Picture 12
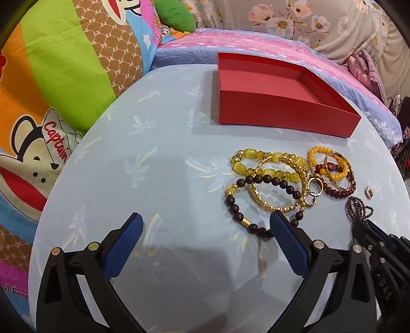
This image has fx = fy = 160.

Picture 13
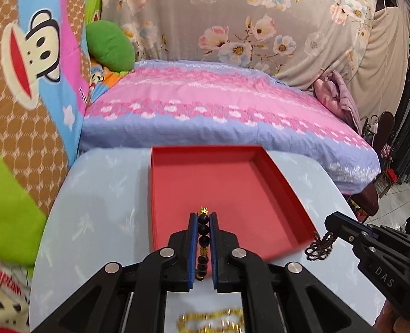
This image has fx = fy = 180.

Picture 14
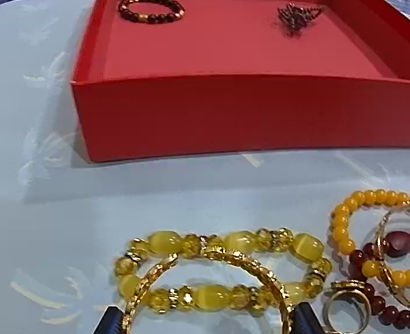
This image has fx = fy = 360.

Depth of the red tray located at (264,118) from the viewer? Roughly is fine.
17 centimetres
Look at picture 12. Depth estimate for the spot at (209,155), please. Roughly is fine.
17 centimetres
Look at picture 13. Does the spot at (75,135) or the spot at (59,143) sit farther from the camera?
the spot at (75,135)
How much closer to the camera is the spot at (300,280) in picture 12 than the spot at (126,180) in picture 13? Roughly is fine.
24 centimetres
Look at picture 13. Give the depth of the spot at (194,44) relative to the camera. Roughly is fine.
94 centimetres
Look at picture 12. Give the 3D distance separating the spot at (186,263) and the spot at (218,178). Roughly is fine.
8 centimetres
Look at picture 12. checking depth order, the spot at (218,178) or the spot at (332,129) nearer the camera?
the spot at (218,178)
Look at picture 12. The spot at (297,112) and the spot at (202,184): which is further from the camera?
the spot at (297,112)
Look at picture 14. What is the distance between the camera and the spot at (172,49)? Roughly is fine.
27 centimetres
